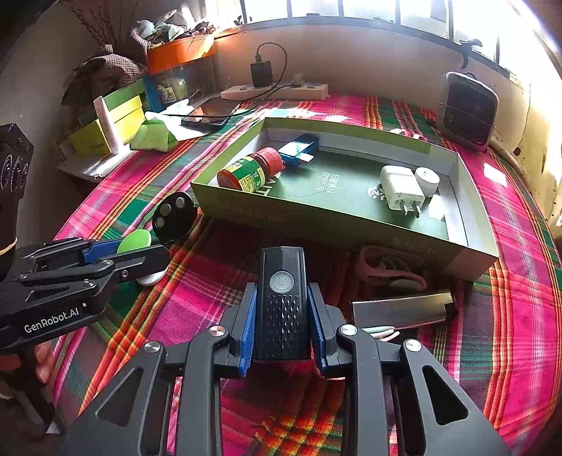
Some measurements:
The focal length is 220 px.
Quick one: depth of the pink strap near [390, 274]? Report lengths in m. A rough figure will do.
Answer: 0.12 meters
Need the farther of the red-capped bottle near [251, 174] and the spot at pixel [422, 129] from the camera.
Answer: The spot at pixel [422, 129]
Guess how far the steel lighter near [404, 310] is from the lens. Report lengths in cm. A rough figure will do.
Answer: 11 centimeters
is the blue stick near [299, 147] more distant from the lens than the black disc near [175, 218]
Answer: Yes
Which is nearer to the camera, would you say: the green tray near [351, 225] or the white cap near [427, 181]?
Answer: The green tray
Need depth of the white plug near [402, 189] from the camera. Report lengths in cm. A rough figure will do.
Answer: 16 centimeters
